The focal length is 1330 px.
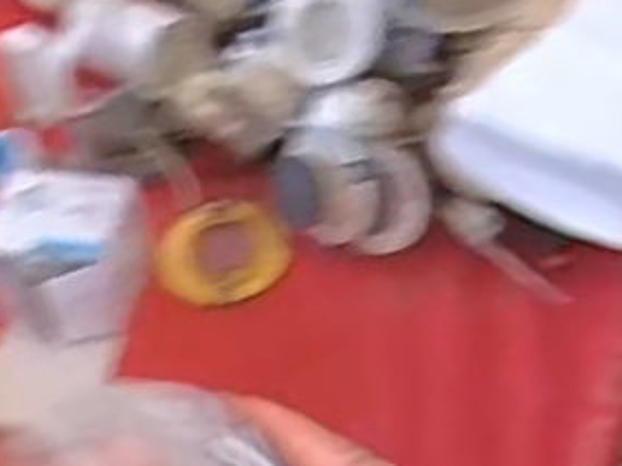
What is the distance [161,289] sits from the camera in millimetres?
1072

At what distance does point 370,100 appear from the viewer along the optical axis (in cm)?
104.2

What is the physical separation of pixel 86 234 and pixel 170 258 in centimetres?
10.4

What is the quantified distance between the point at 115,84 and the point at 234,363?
287 mm

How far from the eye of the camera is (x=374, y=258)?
43.10 inches

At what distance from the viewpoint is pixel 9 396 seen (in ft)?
3.270

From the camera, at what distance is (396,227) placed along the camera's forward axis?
3.496ft

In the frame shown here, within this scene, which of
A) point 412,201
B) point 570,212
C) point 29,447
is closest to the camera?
point 29,447

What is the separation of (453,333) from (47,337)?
0.310 metres

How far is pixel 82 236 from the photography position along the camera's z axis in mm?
999

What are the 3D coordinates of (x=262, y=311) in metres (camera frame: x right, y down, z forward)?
(-0.039, 0.063, 1.065)

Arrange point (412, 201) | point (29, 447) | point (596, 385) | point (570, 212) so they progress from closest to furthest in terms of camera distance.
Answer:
1. point (29, 447)
2. point (570, 212)
3. point (596, 385)
4. point (412, 201)

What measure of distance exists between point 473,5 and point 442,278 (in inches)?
8.60

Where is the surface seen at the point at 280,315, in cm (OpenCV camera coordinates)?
(-2.4, 6.6, 106.1)

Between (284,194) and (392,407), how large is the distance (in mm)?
199

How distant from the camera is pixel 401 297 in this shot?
3.485 ft

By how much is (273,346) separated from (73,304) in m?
0.156

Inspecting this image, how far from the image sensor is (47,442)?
357 millimetres

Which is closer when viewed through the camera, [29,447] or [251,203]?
[29,447]

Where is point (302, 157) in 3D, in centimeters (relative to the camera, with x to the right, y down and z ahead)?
(-0.7, -6.0, 104.5)

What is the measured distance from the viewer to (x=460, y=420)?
37.83 inches

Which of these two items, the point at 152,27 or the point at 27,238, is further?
the point at 152,27
